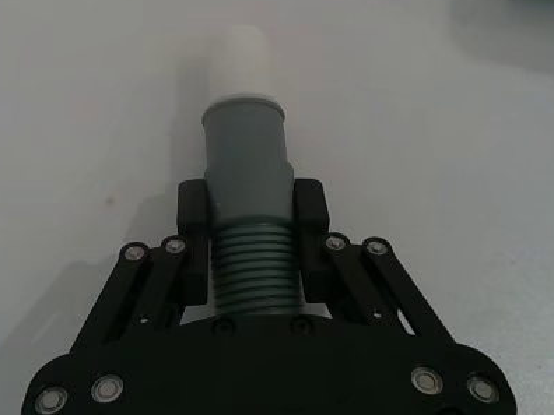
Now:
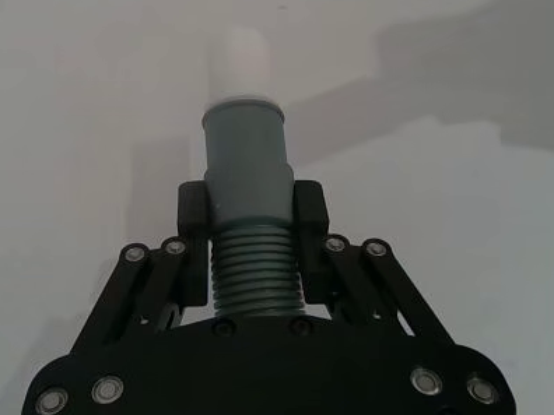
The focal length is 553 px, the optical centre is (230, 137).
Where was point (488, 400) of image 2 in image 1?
on the gripper
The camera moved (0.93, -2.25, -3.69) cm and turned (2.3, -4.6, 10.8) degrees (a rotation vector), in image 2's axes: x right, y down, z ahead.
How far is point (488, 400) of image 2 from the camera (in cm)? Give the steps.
Match in image 1: it moves with the camera, so can't triangulate
Depth by eye ~ 8.8 cm
